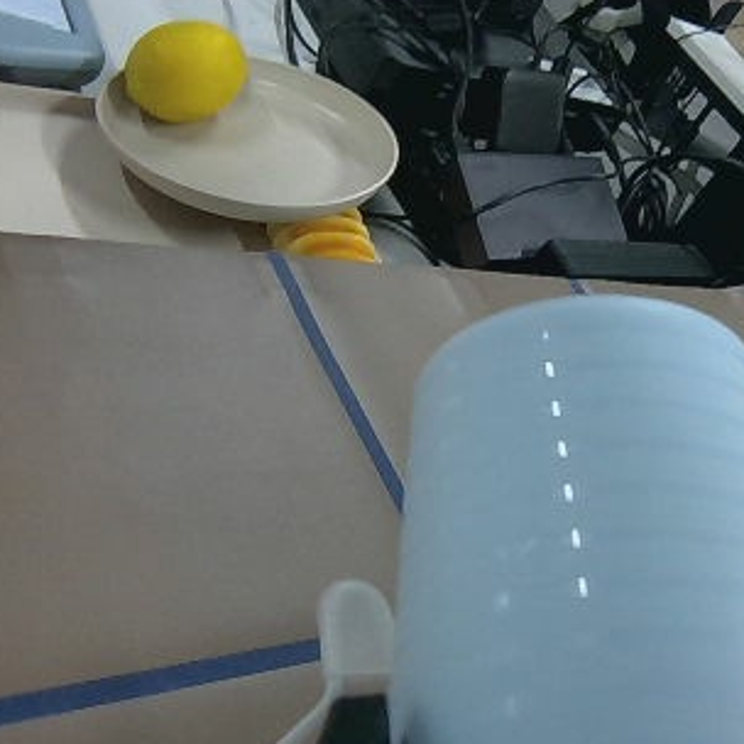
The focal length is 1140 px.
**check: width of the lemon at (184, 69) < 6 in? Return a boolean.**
true

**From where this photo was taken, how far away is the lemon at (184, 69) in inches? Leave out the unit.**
29.5

